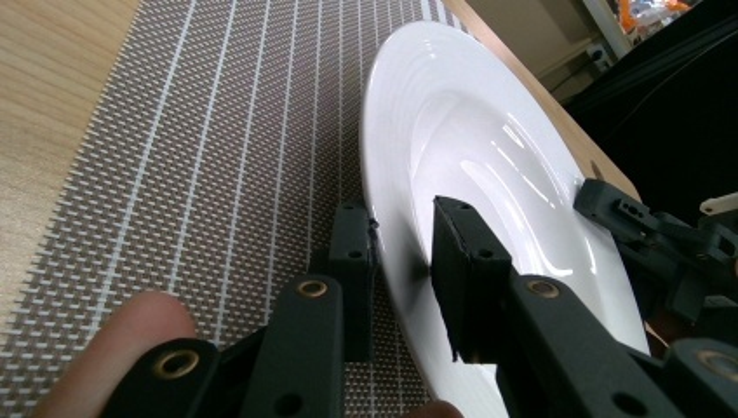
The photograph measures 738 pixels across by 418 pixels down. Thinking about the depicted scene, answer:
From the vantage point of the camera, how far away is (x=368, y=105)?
0.344 feet

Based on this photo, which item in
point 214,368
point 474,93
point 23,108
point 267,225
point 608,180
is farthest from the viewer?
point 608,180

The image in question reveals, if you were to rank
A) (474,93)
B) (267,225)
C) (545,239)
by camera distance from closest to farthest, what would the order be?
(267,225) → (474,93) → (545,239)

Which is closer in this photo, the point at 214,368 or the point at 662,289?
the point at 214,368

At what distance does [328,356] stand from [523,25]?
1907 mm

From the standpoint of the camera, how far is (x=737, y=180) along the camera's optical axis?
1.212m

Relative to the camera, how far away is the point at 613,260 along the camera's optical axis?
0.741 feet

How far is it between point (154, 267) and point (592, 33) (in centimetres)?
199.3

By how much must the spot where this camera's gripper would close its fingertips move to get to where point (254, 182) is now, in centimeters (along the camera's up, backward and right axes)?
(1.6, -0.3, -4.5)

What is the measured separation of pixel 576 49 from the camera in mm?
1657

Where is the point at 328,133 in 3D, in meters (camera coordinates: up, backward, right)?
(0.030, -0.149, -0.016)

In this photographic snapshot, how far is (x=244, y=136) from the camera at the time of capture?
12.0 centimetres

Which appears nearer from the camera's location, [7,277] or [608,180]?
[7,277]

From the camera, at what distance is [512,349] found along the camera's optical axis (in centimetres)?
7.3

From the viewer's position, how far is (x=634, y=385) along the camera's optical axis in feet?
0.155

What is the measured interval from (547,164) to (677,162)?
4.759 feet

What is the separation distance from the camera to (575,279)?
0.219 meters

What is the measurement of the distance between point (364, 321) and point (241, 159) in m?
0.066

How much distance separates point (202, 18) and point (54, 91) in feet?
0.186

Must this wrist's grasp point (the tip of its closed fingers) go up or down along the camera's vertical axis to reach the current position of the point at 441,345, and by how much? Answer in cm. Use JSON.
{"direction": "down", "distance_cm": 2.7}

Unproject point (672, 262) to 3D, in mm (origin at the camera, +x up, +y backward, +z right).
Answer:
(-32, -227, 184)

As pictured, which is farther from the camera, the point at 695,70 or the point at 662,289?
the point at 695,70

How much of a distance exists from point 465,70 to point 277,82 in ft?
0.336

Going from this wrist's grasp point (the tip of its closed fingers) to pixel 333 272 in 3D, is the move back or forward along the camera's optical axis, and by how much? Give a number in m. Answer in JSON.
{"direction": "back", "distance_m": 0.037}

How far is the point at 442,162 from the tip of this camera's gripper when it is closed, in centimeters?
8.8

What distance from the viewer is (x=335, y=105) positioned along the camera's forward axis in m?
0.159

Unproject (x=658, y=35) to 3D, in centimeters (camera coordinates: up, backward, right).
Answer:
(62.5, -134.9, 104.2)
